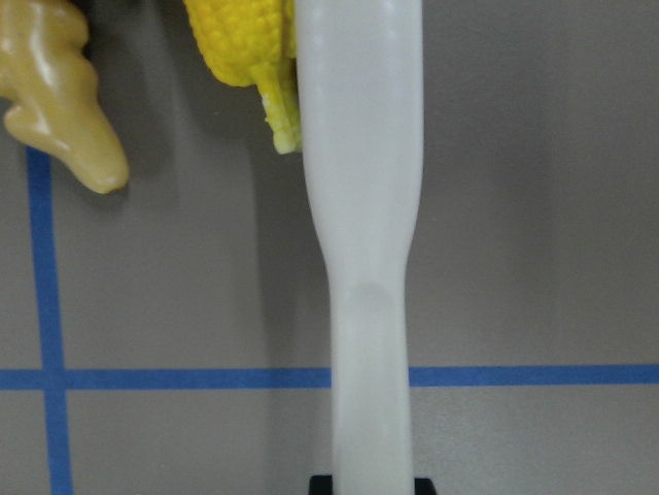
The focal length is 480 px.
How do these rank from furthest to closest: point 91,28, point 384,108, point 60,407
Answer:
1. point 60,407
2. point 91,28
3. point 384,108

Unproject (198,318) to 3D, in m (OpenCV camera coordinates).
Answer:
(-0.061, 0.033, 0.220)

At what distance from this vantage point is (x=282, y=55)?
16.9 centimetres

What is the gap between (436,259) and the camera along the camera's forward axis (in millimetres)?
223

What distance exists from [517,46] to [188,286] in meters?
0.18

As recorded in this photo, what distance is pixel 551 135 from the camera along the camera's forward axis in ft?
0.71

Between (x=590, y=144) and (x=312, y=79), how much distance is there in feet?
0.50

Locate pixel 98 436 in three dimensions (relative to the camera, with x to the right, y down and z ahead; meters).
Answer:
(-0.110, 0.091, 0.226)

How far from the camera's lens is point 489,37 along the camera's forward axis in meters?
0.21

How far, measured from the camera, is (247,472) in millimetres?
233

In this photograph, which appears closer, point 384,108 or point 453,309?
point 384,108

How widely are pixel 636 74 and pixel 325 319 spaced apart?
0.18 meters

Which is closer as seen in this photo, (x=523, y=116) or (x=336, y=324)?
(x=336, y=324)

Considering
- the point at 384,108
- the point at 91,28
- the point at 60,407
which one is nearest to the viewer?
the point at 384,108

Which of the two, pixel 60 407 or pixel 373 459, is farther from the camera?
pixel 60 407

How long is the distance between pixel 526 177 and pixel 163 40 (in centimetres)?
17.2

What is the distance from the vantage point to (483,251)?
22.3cm

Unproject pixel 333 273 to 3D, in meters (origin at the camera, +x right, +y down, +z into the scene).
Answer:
(0.001, 0.008, 0.136)

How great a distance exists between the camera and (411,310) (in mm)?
226

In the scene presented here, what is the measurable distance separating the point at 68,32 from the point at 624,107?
23.9 centimetres

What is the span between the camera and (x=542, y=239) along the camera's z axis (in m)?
0.22

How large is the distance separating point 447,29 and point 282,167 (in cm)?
9.4

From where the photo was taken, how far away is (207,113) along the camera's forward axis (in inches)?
8.18
